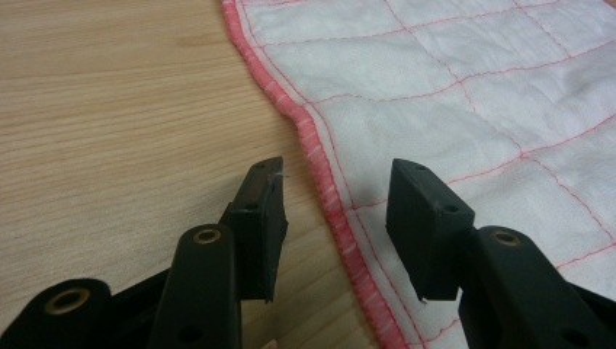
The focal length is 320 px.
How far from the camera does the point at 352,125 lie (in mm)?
132

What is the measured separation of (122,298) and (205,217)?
4.4 cm

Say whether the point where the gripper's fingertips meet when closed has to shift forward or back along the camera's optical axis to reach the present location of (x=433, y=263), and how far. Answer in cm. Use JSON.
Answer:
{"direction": "back", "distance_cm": 4.0}

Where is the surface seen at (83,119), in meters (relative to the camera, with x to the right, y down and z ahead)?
(-0.082, -0.020, 0.115)

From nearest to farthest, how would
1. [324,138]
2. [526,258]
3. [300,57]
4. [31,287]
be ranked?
[526,258] < [31,287] < [324,138] < [300,57]

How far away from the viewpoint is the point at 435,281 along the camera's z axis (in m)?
0.074

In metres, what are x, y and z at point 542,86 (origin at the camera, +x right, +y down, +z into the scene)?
(0.125, -0.046, 0.165)

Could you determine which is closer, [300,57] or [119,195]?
[119,195]

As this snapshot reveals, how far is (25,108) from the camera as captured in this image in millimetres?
114

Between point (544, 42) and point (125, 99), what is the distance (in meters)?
0.227

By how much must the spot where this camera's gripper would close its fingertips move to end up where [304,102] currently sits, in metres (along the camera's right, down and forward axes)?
(-0.012, -0.037, 0.022)

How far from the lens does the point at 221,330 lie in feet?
0.156

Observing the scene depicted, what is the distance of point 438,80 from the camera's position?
6.08 inches

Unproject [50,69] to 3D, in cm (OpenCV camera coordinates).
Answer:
(-10.2, -4.2, 12.4)

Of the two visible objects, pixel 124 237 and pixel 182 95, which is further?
pixel 182 95

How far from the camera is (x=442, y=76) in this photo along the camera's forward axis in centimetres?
15.6

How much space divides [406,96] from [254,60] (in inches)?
2.80

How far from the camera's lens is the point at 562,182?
134 millimetres

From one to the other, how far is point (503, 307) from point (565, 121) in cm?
14.7

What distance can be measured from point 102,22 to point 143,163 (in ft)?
0.259

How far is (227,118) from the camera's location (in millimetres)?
125

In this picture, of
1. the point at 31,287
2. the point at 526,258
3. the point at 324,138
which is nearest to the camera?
the point at 526,258

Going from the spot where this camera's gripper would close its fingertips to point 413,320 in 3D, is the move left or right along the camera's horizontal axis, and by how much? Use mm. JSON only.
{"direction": "right", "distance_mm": 23}

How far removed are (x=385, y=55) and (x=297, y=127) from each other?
6.7 centimetres

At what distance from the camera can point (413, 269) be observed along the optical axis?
0.263ft

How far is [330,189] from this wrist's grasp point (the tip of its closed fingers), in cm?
0.4

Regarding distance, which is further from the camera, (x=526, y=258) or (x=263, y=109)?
(x=263, y=109)
